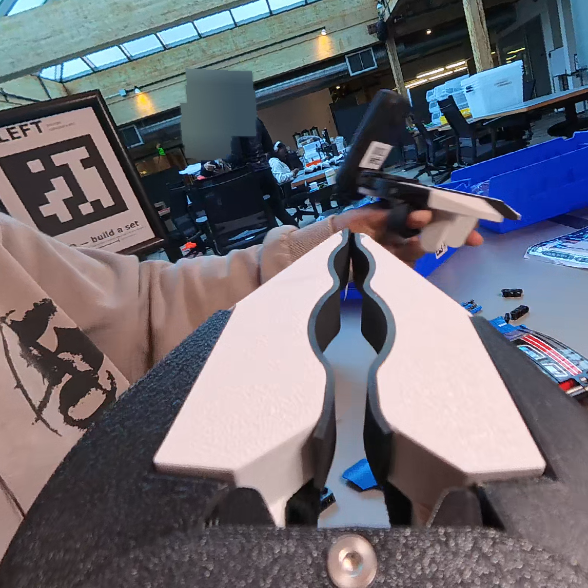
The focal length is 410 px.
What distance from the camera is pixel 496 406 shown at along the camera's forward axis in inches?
2.75

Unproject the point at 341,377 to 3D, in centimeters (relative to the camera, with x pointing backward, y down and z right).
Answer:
(-43.9, 8.7, 5.5)

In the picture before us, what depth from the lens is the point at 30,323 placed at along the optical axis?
400 mm

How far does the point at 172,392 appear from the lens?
8.1cm

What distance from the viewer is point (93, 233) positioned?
2.810 ft

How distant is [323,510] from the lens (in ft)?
0.95

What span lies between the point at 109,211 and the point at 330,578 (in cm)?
90.5

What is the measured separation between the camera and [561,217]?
2.079ft

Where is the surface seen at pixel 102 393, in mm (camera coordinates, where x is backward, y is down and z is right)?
(-415, 89, -168)

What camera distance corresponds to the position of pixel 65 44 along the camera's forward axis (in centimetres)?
523.0

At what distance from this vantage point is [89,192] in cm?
84.1

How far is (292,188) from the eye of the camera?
12.135 ft

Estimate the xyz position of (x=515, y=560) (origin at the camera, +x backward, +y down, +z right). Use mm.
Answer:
(-48, 32, 27)
